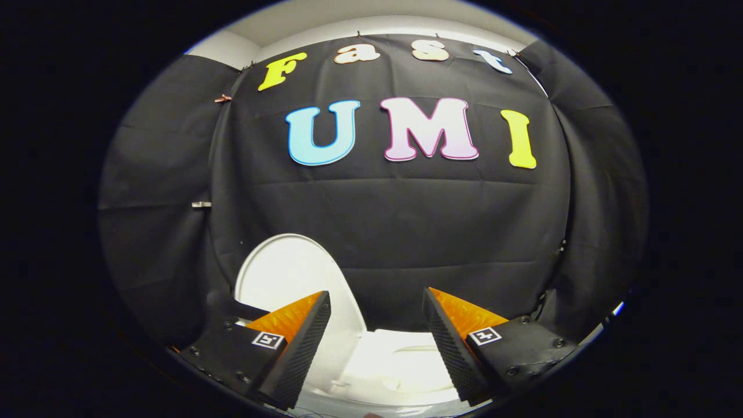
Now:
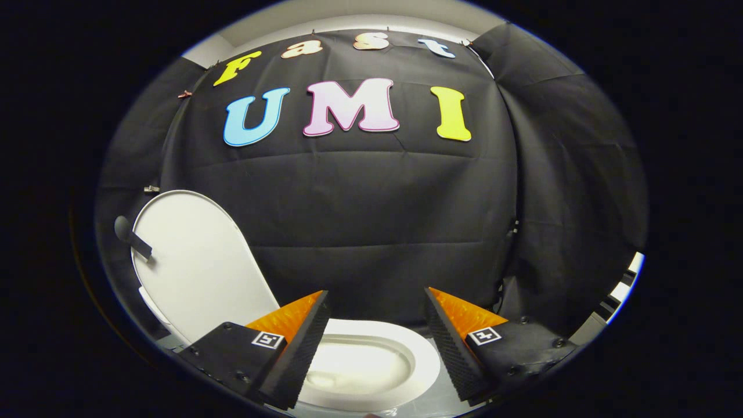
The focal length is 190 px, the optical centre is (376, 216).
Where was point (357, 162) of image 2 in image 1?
[441, 190]
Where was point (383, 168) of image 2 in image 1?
[464, 196]
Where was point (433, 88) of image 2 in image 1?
[503, 111]
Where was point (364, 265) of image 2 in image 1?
[440, 284]
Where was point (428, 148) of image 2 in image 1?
[502, 177]
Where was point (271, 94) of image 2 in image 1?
[339, 107]
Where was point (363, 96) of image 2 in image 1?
[441, 118]
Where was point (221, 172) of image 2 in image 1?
[291, 191]
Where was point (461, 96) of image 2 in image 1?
[526, 120]
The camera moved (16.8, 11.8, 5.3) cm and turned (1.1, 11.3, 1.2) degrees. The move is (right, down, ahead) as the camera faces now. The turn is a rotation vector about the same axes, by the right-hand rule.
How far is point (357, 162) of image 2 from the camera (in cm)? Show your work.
Match in image 1: (441, 190)
Lens distortion: too large to triangulate
Depth ≈ 64.3 cm
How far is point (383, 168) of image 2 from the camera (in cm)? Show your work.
Match in image 1: (464, 196)
Lens distortion: too large to triangulate
Depth ≈ 65.3 cm
